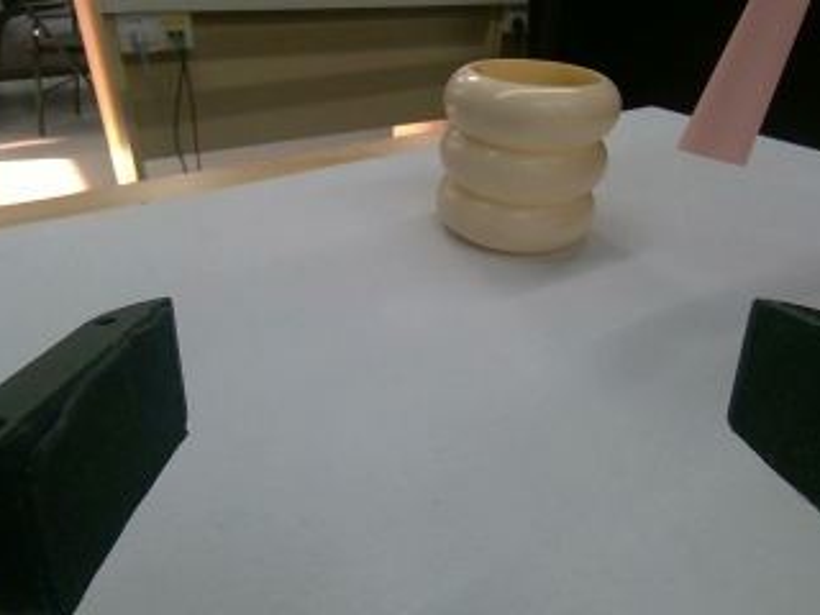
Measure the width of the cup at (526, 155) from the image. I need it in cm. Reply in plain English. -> In reality, the cup at (526, 155) is 9.7 cm wide.
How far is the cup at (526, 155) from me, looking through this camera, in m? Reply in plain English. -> The estimated depth of the cup at (526, 155) from the camera is 0.313 m.
